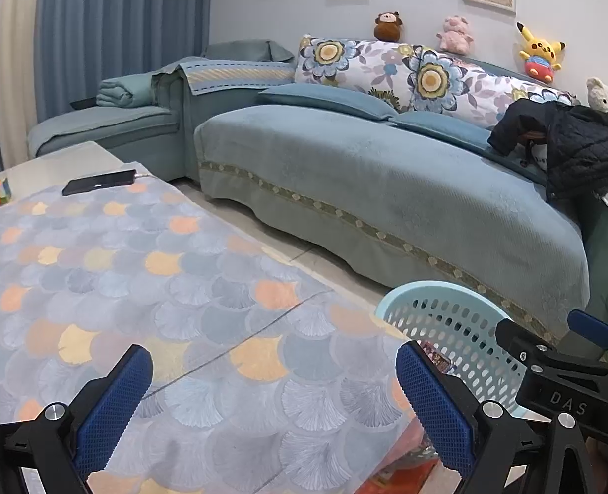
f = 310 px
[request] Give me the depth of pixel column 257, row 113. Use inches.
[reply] 45.0 in
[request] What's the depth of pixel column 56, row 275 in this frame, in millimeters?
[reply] 288 mm
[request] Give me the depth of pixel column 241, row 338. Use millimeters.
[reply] 256 mm
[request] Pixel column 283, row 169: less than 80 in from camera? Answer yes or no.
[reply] yes
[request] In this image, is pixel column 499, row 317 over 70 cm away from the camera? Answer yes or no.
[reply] no
